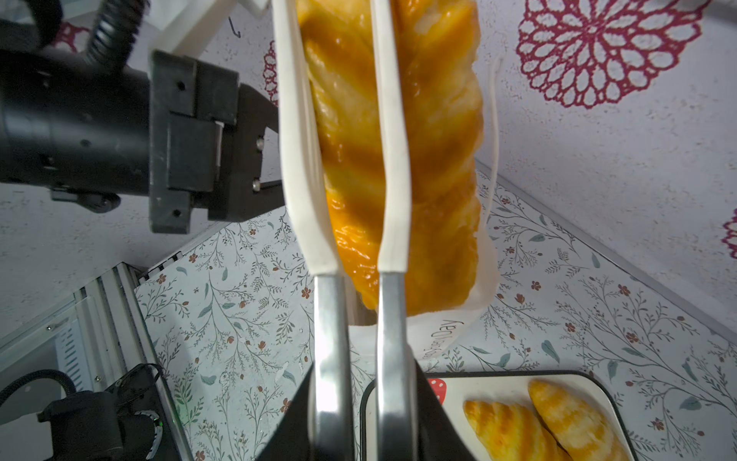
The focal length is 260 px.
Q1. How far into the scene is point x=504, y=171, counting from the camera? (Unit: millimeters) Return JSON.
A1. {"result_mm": 590}

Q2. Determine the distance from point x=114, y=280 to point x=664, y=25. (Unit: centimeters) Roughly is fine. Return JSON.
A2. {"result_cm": 94}

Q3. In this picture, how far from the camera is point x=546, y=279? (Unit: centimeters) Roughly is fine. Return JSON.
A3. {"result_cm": 47}

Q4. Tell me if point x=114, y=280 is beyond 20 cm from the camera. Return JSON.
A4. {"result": true}

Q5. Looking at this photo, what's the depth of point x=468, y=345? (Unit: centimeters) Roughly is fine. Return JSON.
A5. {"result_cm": 42}

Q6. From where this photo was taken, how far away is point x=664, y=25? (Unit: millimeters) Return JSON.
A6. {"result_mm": 311}

